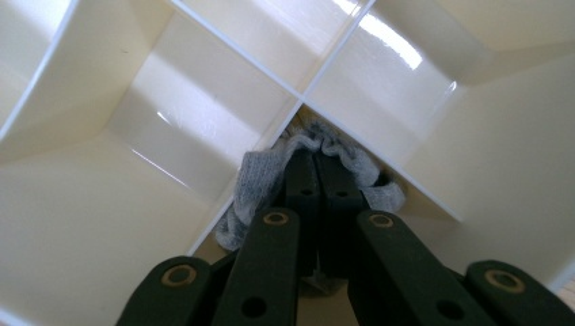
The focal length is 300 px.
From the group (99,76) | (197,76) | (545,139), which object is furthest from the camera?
(197,76)

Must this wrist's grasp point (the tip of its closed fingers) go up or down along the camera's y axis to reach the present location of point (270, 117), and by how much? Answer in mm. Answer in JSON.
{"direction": "up", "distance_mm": 25}

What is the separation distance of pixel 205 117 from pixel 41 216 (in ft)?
0.21

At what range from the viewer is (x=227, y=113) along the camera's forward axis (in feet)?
0.40

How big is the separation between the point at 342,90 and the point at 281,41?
3.1 centimetres

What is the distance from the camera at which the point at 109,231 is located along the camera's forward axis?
0.287 ft

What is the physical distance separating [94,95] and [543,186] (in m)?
0.14

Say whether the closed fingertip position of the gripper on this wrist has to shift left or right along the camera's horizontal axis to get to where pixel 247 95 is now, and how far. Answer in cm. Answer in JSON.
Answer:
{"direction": "left", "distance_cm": 2.5}

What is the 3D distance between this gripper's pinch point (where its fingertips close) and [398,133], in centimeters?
4.6

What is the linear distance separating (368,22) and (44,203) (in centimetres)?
12.5

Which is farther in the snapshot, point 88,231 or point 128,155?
point 128,155

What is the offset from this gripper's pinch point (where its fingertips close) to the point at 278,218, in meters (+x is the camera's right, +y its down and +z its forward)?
(-0.011, 0.007, -0.042)

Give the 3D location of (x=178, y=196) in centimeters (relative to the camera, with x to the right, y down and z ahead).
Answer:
(-4.6, 1.4, 12.4)

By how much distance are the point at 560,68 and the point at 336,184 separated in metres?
0.08

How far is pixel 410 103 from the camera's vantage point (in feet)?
0.41

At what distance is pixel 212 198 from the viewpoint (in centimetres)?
13.1

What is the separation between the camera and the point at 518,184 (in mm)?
77

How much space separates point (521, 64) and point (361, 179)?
0.07 metres

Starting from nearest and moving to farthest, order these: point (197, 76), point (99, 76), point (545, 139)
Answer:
point (545, 139) < point (99, 76) < point (197, 76)

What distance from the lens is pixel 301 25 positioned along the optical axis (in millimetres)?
115

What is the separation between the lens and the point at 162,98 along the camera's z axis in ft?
0.40

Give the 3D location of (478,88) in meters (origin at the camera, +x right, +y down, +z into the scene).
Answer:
(0.076, -0.029, 0.117)

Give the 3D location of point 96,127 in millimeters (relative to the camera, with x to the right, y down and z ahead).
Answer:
(-76, -14, 117)

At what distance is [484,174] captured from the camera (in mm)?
88

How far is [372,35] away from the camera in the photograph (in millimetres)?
117

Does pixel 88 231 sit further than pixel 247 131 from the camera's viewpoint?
No
